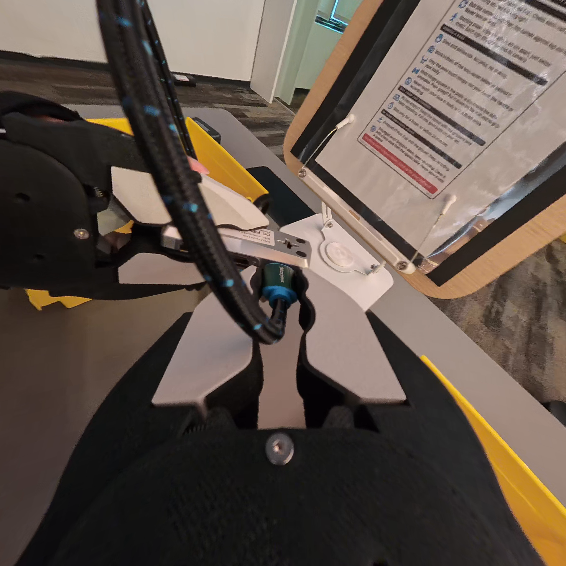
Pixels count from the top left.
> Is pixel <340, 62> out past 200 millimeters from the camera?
Yes.
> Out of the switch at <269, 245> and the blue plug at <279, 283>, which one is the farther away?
The switch.
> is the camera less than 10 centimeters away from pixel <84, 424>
No.
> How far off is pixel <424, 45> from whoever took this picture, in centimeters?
Roughly 26.0 centimeters.
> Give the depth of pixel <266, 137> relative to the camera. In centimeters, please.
Roughly 235.7 centimeters.
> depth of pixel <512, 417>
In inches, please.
Roughly 15.7 inches.
